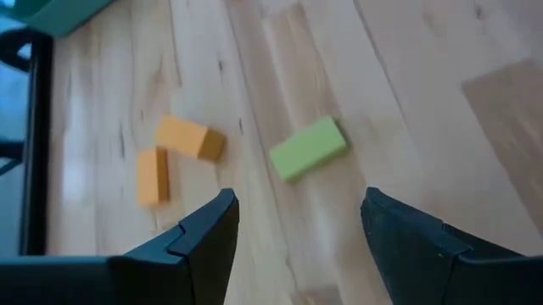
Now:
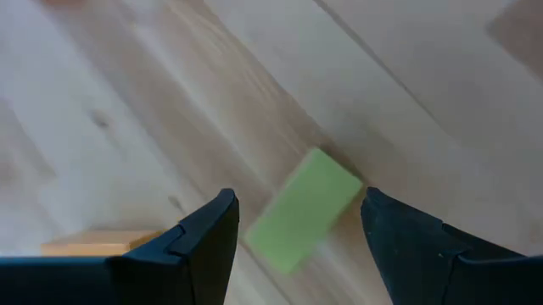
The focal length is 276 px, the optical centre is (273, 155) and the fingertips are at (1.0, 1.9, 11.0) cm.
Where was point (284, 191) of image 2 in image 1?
[300, 134]
